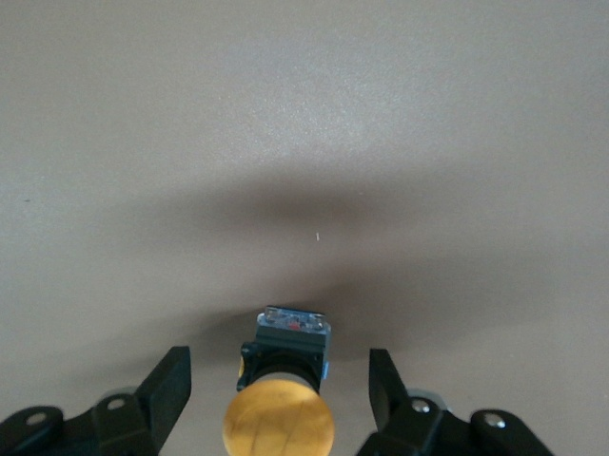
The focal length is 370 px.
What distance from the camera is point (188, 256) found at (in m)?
0.195

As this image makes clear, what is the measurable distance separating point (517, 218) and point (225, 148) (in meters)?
0.153

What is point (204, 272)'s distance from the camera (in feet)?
0.644

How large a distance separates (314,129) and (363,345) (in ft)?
0.386

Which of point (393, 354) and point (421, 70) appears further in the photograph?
point (393, 354)

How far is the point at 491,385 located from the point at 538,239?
0.275ft

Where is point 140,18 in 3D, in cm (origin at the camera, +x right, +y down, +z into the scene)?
(-8.1, -10.2, 17.6)

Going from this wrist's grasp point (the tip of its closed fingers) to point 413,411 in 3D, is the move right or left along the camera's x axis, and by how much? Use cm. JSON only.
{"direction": "right", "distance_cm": 4.2}

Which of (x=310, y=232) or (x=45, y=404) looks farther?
(x=45, y=404)

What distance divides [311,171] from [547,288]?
0.454 ft

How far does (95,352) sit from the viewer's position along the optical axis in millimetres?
206

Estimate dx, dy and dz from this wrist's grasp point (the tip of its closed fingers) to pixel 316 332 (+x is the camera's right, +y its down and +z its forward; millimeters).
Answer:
(15, -11, 9)

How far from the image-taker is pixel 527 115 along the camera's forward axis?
178 mm

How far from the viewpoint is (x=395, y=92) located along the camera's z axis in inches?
7.03

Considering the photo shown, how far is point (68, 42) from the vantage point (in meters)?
0.179

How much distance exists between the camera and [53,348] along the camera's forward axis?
206mm

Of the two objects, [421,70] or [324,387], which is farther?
[324,387]

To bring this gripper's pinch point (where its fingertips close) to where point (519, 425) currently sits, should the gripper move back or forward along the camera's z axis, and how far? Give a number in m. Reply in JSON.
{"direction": "back", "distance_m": 0.064}

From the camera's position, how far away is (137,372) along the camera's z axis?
20.7cm

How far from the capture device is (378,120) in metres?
0.181

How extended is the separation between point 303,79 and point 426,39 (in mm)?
62

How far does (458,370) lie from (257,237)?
0.433 feet

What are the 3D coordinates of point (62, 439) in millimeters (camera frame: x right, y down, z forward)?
(-68, 58, 101)

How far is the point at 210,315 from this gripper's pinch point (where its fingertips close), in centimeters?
5.7

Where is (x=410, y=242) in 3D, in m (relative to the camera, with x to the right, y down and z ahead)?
(0.054, 0.007, 0.190)
